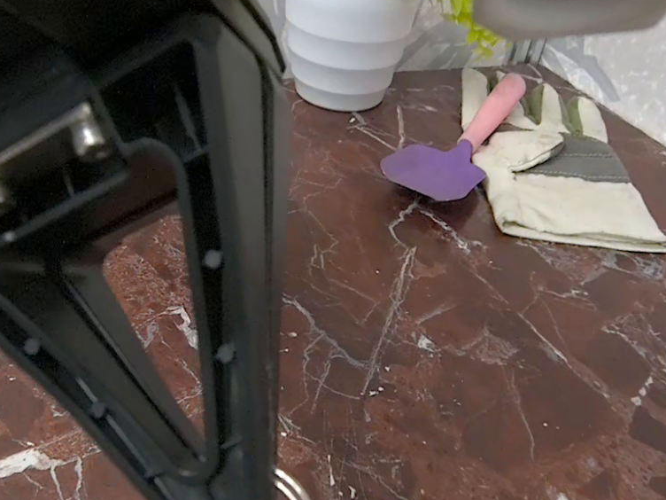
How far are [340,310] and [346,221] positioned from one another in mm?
95

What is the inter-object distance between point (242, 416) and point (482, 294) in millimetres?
326

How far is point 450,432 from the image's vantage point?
1.023 ft

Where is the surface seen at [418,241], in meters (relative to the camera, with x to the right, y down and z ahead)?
(0.060, -0.003, 0.441)

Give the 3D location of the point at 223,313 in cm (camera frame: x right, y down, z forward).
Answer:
(-1.8, 1.0, 9.8)

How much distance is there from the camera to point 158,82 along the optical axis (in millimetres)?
90

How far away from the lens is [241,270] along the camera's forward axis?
3.69 inches

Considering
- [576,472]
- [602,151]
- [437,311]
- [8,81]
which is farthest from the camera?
[602,151]

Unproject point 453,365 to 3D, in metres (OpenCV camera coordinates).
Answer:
(0.069, 0.065, 0.350)

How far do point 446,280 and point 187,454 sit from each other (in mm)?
324

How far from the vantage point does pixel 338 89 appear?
57.8 cm

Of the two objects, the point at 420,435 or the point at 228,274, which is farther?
the point at 420,435

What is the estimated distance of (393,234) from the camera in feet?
1.46

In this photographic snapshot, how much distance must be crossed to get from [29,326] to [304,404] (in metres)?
0.23

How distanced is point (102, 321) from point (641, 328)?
373mm

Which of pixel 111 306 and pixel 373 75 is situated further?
pixel 373 75

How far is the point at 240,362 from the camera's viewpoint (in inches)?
3.85

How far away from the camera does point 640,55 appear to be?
68.5 cm

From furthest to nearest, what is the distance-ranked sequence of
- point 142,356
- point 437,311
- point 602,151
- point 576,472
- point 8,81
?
point 602,151, point 437,311, point 576,472, point 142,356, point 8,81

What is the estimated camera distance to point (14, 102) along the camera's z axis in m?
0.09

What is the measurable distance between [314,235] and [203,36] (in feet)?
1.14

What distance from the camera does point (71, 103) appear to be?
8.8 centimetres

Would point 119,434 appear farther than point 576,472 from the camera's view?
No
